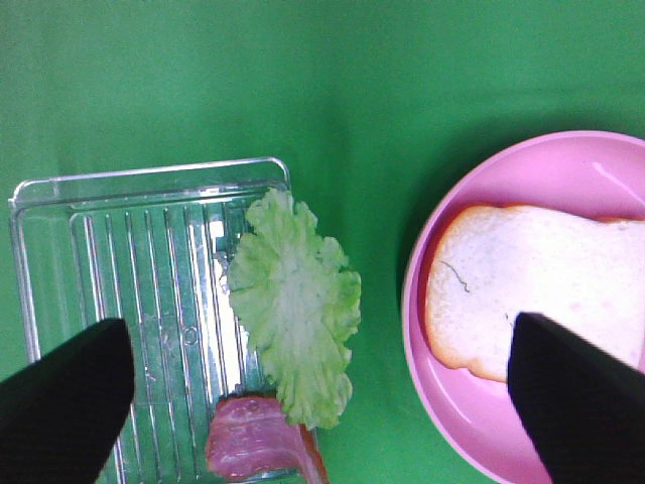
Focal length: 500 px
How far does the bread sit to either side of the jaws? Answer: Right by 10.8 centimeters.
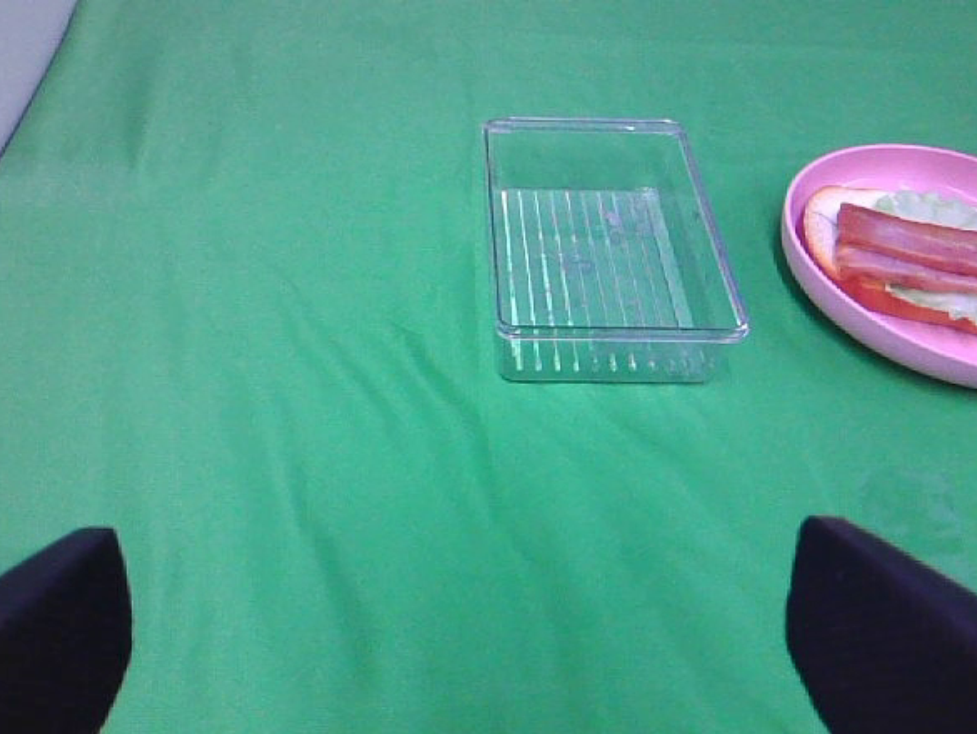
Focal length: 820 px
How far does the plate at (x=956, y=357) sit to either side of the jaws? Answer: Right by 27.7 centimeters.
